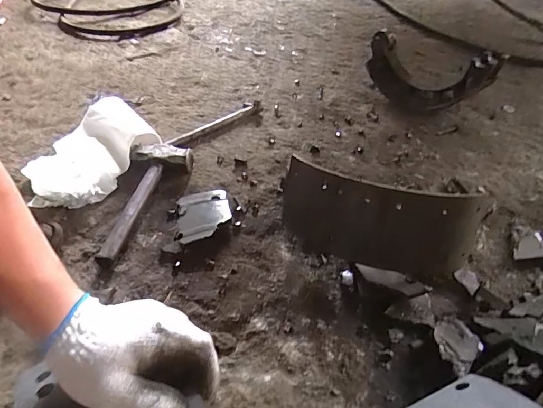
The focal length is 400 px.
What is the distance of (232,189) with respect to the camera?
0.797m

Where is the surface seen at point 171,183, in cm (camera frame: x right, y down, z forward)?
(-20.6, -4.3, 81.8)

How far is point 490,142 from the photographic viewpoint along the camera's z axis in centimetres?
97.9

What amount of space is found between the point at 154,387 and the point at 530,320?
1.790 ft

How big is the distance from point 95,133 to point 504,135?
994mm

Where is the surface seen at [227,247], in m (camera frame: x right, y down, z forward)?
(-0.075, 0.075, 0.682)

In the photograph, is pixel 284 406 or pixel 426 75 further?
pixel 426 75

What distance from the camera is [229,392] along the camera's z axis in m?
0.505

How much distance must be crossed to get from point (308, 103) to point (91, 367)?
3.031 ft

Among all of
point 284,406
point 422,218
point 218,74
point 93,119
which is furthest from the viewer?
point 218,74

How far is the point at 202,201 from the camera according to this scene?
749 mm

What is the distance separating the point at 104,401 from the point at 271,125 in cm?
78.9

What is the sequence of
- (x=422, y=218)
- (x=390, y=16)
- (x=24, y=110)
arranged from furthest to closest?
(x=390, y=16) → (x=24, y=110) → (x=422, y=218)

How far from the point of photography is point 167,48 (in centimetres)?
140.7

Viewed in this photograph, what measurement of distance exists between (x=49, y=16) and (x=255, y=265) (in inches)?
60.83

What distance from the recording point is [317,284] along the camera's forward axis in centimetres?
63.6

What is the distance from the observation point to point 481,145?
95.9cm

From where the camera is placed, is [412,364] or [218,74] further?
[218,74]

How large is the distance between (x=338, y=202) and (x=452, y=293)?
0.242 meters

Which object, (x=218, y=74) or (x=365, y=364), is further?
(x=218, y=74)

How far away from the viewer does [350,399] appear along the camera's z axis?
1.646 feet

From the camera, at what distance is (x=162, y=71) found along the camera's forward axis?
1.263 meters

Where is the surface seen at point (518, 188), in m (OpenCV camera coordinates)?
(0.520, -0.033, 0.838)
